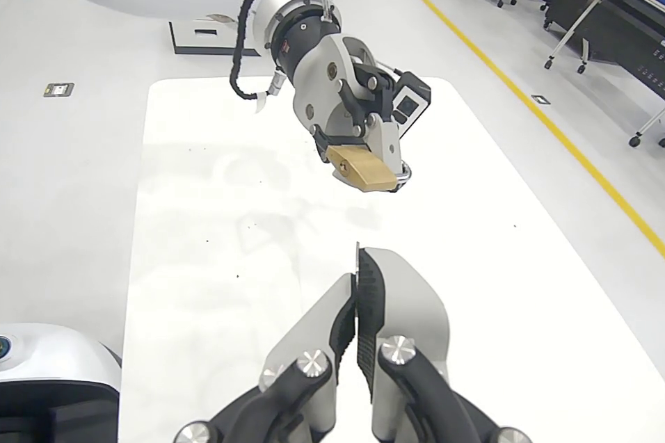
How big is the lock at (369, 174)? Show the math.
Actual span ≈ 5.4 cm
Edges: (329, 147), (391, 190)
Apparent span = √((391 - 329)² + (190 - 147)²) = 75 px
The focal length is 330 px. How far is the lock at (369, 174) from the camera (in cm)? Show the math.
Depth = focal length × actual span / apparent span = 330 × 5.4 / 75 = 23.8 cm
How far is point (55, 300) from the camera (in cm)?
114.0
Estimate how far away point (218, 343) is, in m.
0.345
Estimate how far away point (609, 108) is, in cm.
256.7
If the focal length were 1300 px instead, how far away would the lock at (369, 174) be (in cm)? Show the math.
Depth = focal length × actual span / apparent span = 1300 × 5.4 / 75 = 93.6 cm
